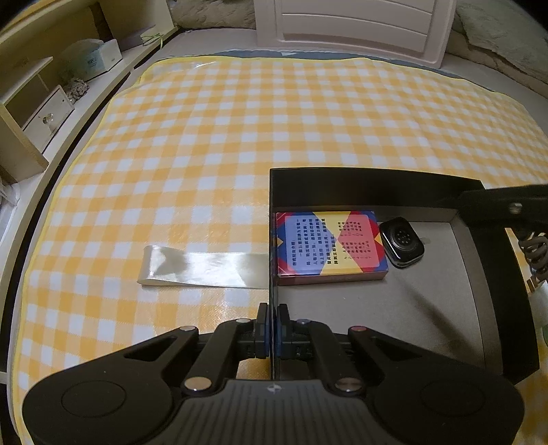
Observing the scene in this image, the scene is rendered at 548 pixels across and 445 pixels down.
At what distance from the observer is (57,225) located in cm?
22.7

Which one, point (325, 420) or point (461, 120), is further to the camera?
point (461, 120)

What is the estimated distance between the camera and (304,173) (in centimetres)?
18.1

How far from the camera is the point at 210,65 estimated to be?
0.384 m

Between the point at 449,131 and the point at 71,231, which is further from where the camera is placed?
the point at 449,131

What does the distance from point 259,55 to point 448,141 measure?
0.397 m

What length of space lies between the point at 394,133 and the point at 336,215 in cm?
19.2

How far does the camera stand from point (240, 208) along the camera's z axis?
243 millimetres

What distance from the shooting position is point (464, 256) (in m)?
0.208

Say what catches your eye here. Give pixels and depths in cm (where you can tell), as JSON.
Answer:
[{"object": "colourful card box", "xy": [331, 246], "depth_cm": 20.0}, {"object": "pale ribbon", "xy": [202, 265], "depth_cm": 21.1}, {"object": "checked cloth", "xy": [240, 137], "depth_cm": 29.5}, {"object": "black box", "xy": [272, 240]}]

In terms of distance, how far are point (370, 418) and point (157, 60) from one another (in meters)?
0.762

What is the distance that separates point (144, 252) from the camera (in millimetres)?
214

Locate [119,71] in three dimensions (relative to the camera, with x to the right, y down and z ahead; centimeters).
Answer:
(-38.6, -43.9, 43.1)

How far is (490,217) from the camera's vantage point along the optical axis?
0.537ft

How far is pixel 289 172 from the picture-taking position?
0.181 metres

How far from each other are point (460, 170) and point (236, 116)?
0.314 metres

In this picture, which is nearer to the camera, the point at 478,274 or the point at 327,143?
the point at 478,274

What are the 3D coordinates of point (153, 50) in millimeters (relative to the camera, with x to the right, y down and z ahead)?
(-355, -579, 517)
